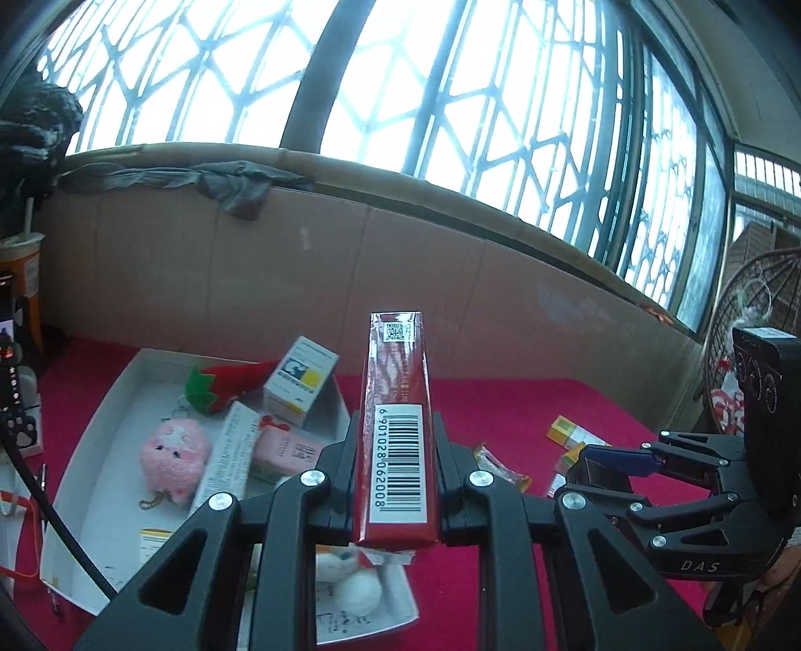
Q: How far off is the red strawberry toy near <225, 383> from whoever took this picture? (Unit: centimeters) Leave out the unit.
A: 28.8
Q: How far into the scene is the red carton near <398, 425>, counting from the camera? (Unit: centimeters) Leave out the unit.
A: 8.3
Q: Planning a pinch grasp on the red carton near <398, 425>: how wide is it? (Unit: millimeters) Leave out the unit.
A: 21
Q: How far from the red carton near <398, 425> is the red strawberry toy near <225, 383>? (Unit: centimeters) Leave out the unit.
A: 27.4
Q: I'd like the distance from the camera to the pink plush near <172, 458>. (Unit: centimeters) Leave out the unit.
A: 17.7
